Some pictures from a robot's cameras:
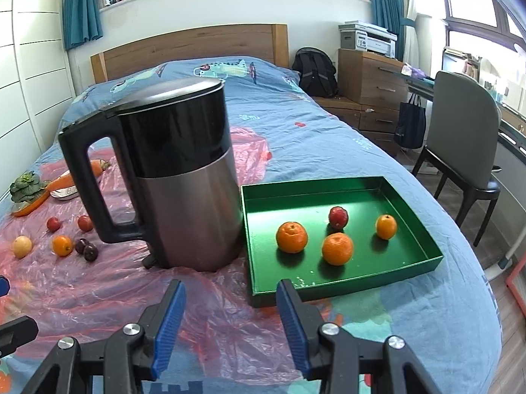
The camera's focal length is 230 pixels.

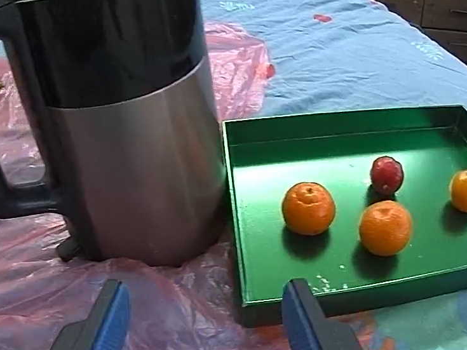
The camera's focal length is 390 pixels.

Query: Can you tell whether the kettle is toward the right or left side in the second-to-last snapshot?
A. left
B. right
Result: A. left
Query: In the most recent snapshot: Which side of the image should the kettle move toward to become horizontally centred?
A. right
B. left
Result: A. right
